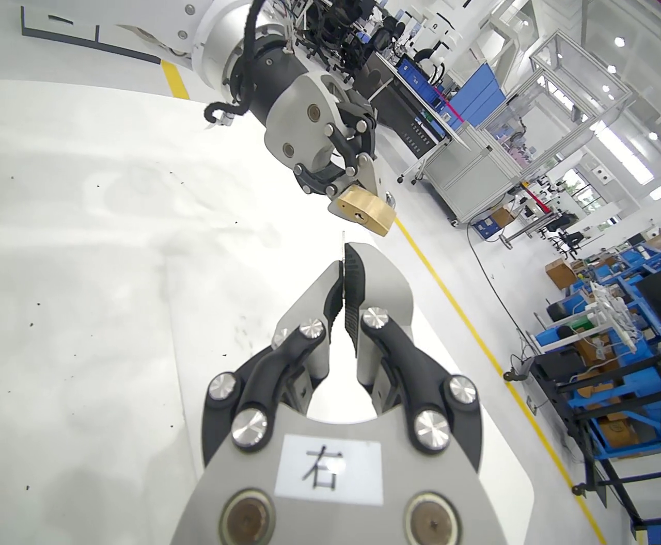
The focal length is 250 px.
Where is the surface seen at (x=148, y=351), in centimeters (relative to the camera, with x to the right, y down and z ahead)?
(-19.1, 9.0, 24.2)

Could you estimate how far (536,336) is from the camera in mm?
2408

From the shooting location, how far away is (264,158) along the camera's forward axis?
0.505 meters

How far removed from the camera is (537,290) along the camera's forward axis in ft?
10.877

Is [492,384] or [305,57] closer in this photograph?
[492,384]

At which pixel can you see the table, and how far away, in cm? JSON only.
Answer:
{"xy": [104, 269], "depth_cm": 25.7}

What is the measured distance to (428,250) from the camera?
2.252 meters

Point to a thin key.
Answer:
[343, 247]

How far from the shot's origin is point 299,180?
219 millimetres

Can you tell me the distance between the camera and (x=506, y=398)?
170.2 cm

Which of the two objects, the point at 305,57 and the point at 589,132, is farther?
the point at 305,57

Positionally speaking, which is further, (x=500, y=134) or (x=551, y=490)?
(x=500, y=134)

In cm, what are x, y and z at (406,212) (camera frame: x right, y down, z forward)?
(70.5, -50.2, 241.2)

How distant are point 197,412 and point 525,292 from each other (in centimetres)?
379.0

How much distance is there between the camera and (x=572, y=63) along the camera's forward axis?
6.683ft

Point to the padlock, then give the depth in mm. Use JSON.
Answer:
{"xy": [364, 211], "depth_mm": 188}

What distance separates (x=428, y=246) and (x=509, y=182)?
1.133 metres

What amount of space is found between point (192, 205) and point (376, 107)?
321.6 centimetres

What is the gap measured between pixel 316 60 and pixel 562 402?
5082 millimetres

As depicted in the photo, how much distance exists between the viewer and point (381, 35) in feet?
10.762
